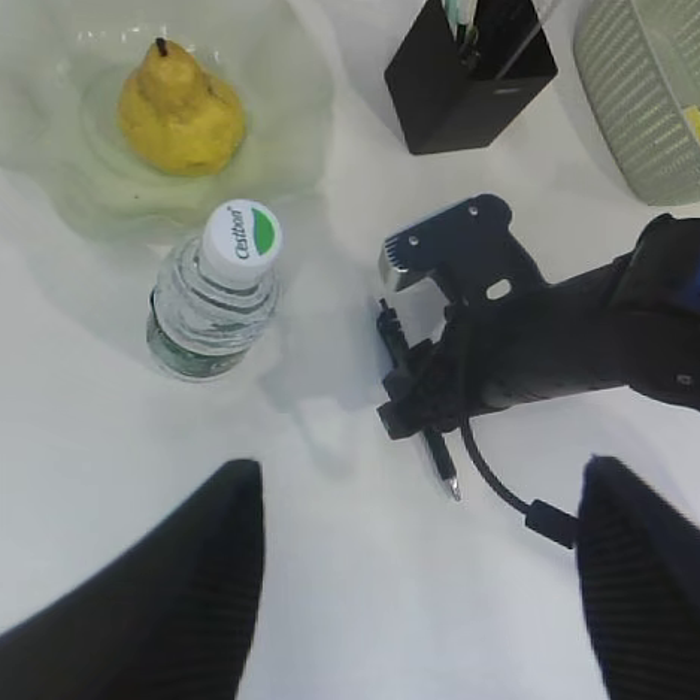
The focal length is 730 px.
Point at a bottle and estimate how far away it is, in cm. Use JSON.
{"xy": [215, 296], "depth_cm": 33.2}
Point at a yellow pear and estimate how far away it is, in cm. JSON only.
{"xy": [181, 118], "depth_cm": 43.8}
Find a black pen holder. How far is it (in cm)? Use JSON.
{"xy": [450, 109], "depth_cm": 51.2}
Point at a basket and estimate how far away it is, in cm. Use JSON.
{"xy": [645, 54], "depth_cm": 57.2}
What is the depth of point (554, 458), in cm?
54.1
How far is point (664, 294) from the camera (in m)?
0.286
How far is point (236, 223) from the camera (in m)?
0.308
